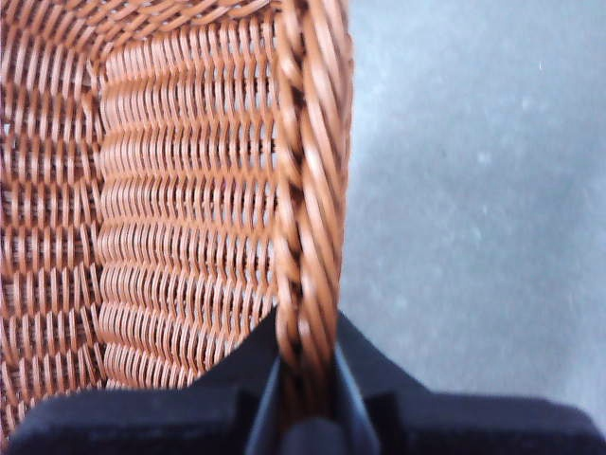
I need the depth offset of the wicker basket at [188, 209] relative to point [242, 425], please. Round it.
12 cm
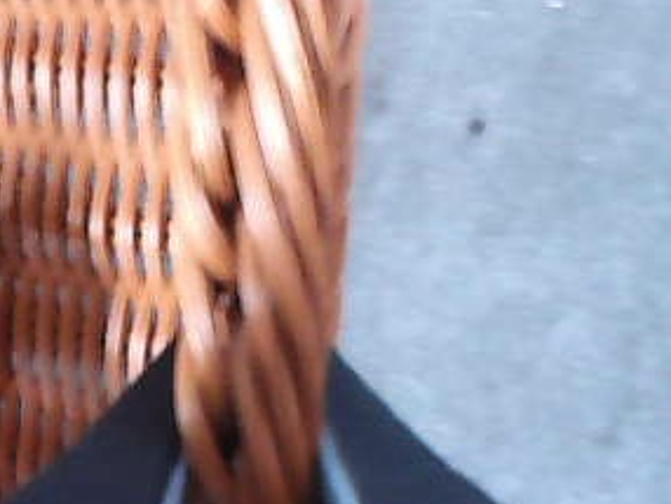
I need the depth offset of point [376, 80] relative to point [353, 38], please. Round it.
15 cm
